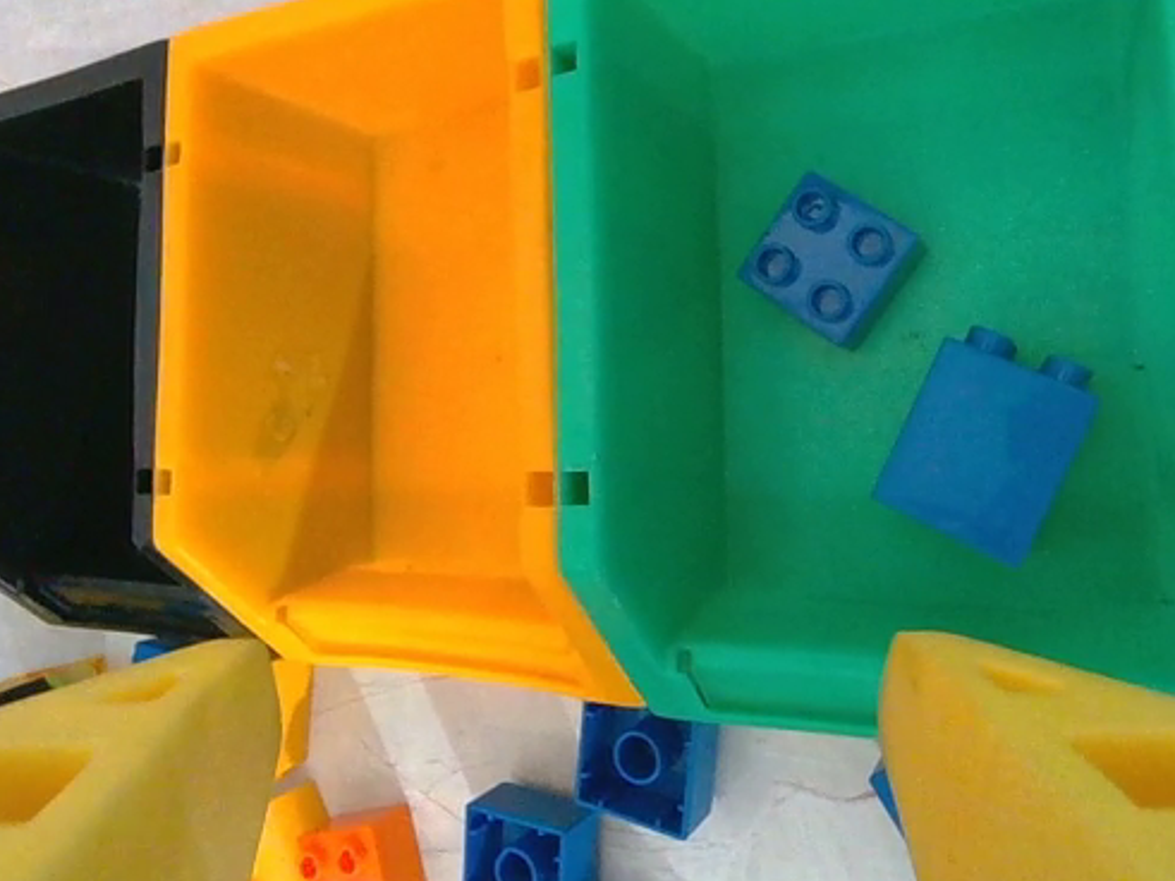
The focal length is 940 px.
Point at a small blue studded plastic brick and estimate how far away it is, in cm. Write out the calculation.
Location: (836, 257)
Edges: (775, 221), (888, 298)
Size in pixels = √((888 - 775)² + (298 - 221)²) = 137 px
Actual size ≈ 3.2 cm
Distance from the camera = focal length · actual size / size in pixels = 940 · 3.2 / 137 = 22.0 cm
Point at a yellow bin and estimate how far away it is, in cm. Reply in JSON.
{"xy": [357, 489], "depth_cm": 30.1}
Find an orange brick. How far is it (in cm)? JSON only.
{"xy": [362, 855], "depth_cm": 27.9}
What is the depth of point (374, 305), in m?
0.313
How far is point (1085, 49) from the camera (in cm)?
21.8
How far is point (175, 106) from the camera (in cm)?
25.7
